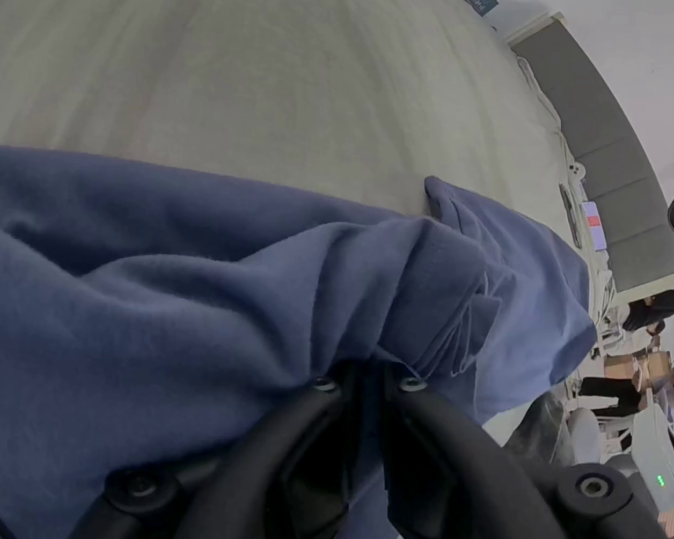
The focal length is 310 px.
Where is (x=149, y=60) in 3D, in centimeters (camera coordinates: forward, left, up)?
(8.5, 7.6, 7.7)

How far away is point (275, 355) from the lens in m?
0.085

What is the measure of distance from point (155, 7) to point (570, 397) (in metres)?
2.751

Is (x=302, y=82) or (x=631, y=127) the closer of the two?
(x=302, y=82)

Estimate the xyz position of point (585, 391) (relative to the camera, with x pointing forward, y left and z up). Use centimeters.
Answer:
(169.2, -184.0, -101.9)

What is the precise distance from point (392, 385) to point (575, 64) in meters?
1.343

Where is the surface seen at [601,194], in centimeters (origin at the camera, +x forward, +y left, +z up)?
(71.2, -85.3, 22.0)

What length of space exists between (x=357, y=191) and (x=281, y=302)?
7.9 centimetres

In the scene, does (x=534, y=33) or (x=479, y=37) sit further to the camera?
(x=534, y=33)

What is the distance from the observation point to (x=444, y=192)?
0.547 ft

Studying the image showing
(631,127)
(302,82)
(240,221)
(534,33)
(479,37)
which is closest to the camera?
(240,221)

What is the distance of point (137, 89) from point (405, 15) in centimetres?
31.8

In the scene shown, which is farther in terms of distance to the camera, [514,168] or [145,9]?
[514,168]

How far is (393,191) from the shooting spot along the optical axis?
160 millimetres

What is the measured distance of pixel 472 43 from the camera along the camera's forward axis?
0.430 metres

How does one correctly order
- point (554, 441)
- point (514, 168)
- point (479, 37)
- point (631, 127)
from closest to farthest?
point (554, 441) → point (514, 168) → point (479, 37) → point (631, 127)

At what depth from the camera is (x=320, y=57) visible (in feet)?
0.481

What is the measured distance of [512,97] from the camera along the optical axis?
0.490m

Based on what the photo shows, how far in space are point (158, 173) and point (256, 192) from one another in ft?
0.108

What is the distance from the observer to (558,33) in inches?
29.33

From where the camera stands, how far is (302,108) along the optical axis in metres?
0.131

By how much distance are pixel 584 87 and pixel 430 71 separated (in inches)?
40.60

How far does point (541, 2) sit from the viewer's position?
735 millimetres
